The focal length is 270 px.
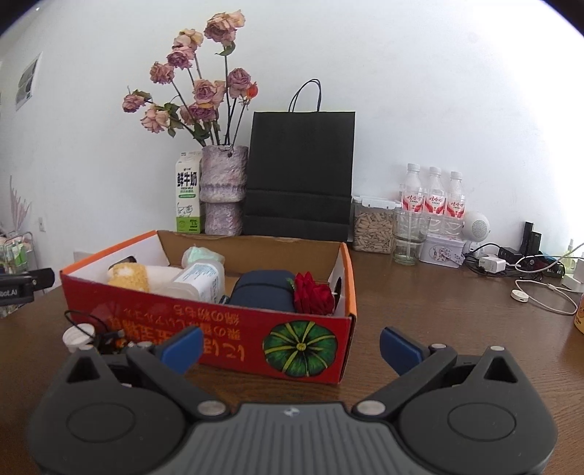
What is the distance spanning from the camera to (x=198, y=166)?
0.693 meters

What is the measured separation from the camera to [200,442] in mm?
43

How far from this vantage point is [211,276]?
11.49 inches

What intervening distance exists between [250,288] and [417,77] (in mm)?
731

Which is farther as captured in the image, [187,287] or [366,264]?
[366,264]

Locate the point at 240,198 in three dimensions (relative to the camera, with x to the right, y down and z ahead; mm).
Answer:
(-135, -169, 687)

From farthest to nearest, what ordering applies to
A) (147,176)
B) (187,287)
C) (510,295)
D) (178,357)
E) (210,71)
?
1. (147,176)
2. (210,71)
3. (510,295)
4. (187,287)
5. (178,357)

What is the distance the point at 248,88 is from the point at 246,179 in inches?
10.18

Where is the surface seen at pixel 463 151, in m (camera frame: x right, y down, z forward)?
(0.478, -0.316, 0.605)

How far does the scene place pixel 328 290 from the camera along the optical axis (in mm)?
294

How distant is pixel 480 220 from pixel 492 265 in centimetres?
13.3

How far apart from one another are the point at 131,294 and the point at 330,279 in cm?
29.8

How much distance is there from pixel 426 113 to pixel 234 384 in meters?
0.769

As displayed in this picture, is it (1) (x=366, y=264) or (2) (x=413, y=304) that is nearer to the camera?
(2) (x=413, y=304)

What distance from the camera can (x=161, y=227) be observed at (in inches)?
34.70

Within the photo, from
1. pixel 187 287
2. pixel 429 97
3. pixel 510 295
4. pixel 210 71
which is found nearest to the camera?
pixel 187 287

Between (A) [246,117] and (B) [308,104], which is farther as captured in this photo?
(A) [246,117]

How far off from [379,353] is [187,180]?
0.668m

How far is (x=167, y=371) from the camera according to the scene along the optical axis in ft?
0.228

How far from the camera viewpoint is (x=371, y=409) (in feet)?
0.182

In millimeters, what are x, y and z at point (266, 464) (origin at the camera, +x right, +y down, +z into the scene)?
(-5, 36, 39)

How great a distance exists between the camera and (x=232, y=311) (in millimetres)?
209

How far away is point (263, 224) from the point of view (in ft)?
2.207
